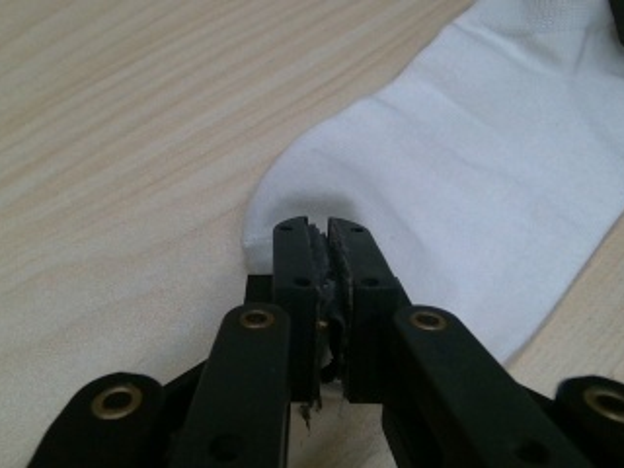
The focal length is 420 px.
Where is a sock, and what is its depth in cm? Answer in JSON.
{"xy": [494, 158], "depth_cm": 13.8}
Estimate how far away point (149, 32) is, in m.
0.16
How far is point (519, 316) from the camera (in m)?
0.11
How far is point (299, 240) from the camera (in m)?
0.09
